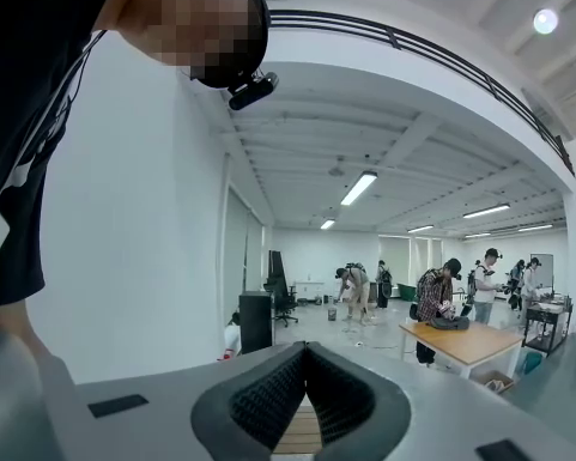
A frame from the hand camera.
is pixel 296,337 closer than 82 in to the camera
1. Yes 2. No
2. No
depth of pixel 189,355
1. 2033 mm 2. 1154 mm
2. 1154 mm
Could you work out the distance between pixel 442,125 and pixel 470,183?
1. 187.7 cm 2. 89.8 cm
1. 187.7 cm
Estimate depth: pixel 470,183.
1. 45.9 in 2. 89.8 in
2. 89.8 in
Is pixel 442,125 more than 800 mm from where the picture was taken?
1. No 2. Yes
2. Yes
